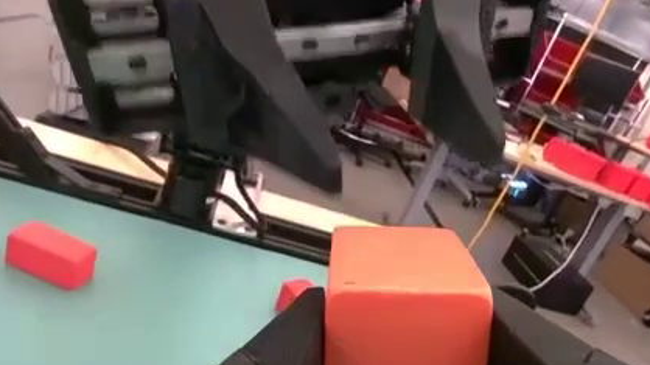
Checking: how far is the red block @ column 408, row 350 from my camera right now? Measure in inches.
3.5
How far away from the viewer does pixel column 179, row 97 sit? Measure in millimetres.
198
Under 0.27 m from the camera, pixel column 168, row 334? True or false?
false
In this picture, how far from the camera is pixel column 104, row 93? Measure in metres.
0.192
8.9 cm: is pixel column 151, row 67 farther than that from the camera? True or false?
true
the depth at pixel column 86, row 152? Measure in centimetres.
60.3
